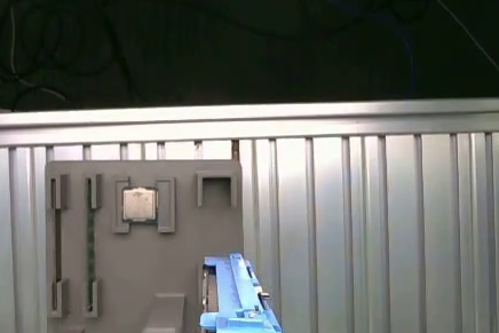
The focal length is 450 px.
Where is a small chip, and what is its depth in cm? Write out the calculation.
Location: (140, 204)
Opposite edges: (140, 187), (140, 222)
Size in pixels = 222 - 187 = 35 px
Actual size ≈ 3.7 cm
Distance = focal length × actual size / size in pixels = 450 × 3.7 / 35 = 47.6 cm
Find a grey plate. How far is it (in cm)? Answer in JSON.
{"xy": [97, 301], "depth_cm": 46.0}
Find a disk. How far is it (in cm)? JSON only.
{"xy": [234, 295], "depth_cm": 17.3}
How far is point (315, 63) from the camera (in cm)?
133.5
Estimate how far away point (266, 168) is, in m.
0.49
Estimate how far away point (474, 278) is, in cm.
49.7
